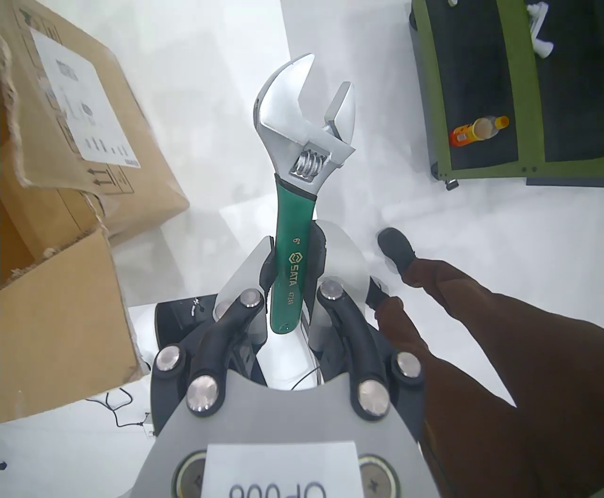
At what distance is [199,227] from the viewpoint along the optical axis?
342mm

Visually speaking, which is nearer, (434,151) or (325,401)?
(325,401)

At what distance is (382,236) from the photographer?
36.46 inches

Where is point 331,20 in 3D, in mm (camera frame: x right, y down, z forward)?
(134, -804, 783)

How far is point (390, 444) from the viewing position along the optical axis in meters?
0.048

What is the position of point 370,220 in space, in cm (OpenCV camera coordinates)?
(31.0, -7.6, 93.7)

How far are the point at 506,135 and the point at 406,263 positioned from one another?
557 mm

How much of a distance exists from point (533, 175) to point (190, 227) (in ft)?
2.343

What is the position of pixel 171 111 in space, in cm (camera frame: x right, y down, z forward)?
(-17.2, -17.6, 30.2)

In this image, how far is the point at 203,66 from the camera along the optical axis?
0.289m

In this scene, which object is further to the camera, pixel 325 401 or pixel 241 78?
pixel 241 78

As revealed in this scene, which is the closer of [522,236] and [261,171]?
[261,171]

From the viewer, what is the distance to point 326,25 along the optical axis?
787mm

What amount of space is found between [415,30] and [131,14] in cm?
94.6

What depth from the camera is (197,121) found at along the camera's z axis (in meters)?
0.305

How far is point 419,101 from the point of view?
840 millimetres

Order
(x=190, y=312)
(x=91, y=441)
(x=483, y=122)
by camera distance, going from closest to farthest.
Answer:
(x=483, y=122), (x=190, y=312), (x=91, y=441)

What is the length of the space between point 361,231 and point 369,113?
46.0cm

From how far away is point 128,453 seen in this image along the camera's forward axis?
119.0cm

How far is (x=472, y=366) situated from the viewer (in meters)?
1.084

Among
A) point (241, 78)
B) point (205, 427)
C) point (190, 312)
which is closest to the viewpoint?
point (205, 427)

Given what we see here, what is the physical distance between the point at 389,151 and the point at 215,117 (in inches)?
30.28

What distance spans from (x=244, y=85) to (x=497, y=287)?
4.274 ft
